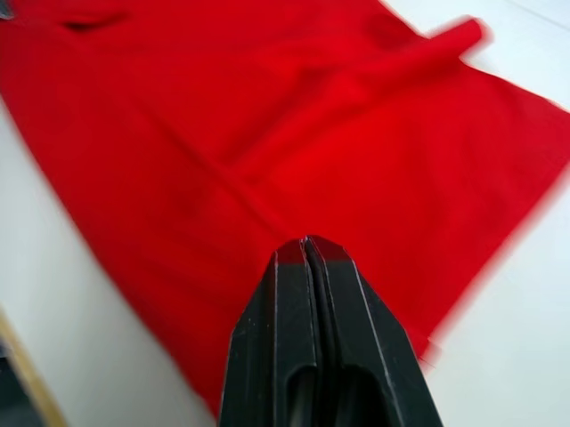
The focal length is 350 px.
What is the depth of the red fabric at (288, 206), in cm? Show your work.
Physical size ~ 22.7 cm
Edges: (66, 206), (531, 206)
Apparent size = 531 - 66 = 465 px
Distance = focal length * physical size / apparent size = 350 * 22.7 / 465 = 17.1 cm
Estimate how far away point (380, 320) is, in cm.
6.2
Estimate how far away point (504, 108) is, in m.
0.206
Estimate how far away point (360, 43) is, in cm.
23.4
